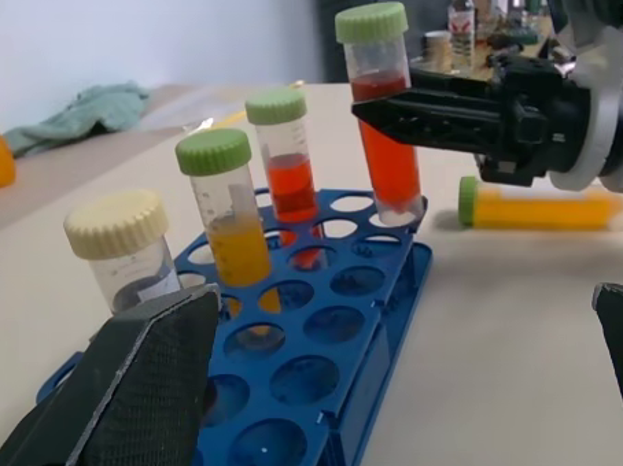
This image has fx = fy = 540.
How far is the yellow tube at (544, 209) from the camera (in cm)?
37.0
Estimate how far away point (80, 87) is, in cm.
78.9
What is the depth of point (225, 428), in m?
0.19
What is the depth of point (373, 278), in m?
0.27
